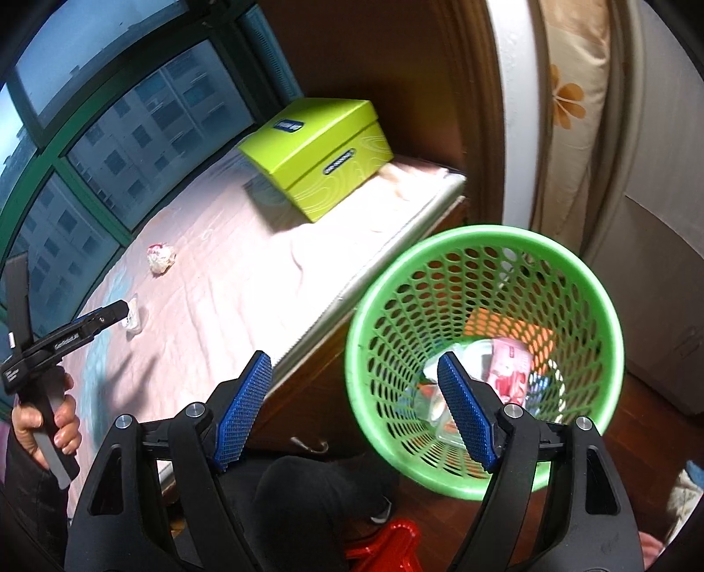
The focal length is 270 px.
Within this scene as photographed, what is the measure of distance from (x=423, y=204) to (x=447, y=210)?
0.054 m

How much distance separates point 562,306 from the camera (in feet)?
0.833

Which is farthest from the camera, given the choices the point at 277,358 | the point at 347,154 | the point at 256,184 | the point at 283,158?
the point at 256,184

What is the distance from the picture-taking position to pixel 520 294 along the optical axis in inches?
12.18

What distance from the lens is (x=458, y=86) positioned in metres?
0.200

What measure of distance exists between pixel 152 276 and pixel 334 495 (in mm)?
502

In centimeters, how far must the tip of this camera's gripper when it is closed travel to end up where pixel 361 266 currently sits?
13.7

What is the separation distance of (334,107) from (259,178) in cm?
24.8

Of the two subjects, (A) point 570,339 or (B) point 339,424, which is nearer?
(A) point 570,339

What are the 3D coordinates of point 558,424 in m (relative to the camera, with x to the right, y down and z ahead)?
(0.069, 0.047, 0.063)

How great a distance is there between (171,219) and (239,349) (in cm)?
51.6

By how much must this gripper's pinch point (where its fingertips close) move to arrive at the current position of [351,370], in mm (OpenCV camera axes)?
(-4, 40, 103)

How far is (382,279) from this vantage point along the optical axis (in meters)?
0.274

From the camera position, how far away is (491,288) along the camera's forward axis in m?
0.330

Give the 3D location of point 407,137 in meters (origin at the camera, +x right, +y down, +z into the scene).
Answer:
(0.068, -0.188, 0.307)

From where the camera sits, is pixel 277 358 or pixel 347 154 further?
pixel 347 154

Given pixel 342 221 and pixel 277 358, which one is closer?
pixel 277 358

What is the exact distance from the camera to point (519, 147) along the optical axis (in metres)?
0.380

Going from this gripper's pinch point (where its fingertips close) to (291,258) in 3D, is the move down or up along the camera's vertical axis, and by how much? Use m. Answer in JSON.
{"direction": "up", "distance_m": 0.064}

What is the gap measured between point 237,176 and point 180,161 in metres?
0.354

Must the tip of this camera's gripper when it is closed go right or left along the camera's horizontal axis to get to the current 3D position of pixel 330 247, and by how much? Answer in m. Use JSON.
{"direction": "left", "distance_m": 0.026}

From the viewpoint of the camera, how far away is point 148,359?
29.5 cm

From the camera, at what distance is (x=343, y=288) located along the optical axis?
0.815 feet

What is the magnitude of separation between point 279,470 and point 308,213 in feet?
1.151

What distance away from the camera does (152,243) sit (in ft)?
1.739

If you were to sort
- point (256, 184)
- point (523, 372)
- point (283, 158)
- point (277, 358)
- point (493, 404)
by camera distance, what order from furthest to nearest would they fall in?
point (256, 184), point (523, 372), point (283, 158), point (277, 358), point (493, 404)

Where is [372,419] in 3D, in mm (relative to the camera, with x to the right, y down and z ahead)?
(15, 112, 204)
